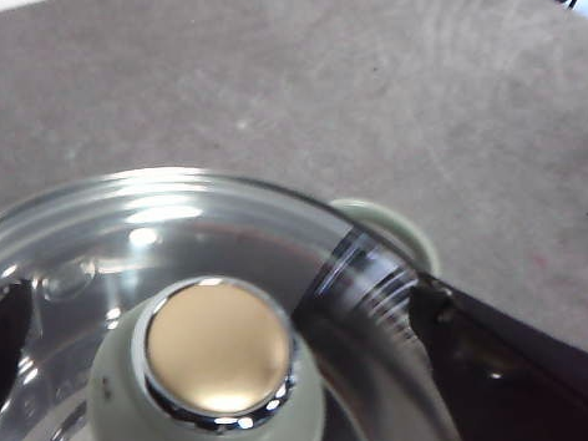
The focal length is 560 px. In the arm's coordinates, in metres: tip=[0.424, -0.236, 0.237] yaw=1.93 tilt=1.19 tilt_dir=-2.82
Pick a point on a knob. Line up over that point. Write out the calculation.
Knob: pixel (217, 359)
Spot straight below the gripper: (214, 354)
Offset right in the image ≈ 0.001 m
Offset up in the image ≈ -0.001 m
Image right, in the arm's axes = (cos(yaw), sin(yaw)) = (cos(1.93), sin(1.93)) = (-0.352, 0.936)
Image up, in the arm's axes = (-sin(yaw), cos(yaw)) = (-0.936, -0.352)
Move = offset right * image right + offset up * image up = 0.001 * (-0.352, 0.936) + (-0.001) * (-0.936, -0.352) = (0.001, 0.001) m
Goal = tip + move = (0.424, -0.236) + (0.001, 0.001) = (0.425, -0.235) m
Distance to move = sqrt(0.001^2 + 0.001^2) = 0.001 m
Lined up to begin with (within 0.02 m)? 0.001 < 0.02, so yes
